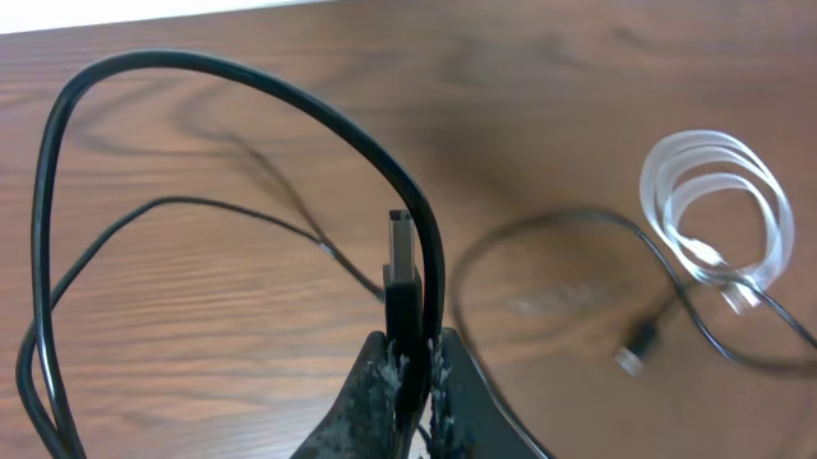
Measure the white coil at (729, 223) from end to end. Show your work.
Physical span ≈ 15.0 cm
Edge pixels: (662, 139), (774, 278)
Span in pixels = √((774 - 662)² + (278 - 139)²) = 179 px
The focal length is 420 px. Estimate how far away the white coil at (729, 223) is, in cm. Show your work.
Distance from the camera = focal length · physical span / span in pixels = 420 · 15.0 / 179 = 35.2 cm
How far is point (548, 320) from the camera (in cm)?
33.6
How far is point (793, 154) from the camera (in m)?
0.374
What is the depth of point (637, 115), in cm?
37.7
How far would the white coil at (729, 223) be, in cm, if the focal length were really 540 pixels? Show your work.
Distance from the camera = focal length · physical span / span in pixels = 540 · 15.0 / 179 = 45.3 cm
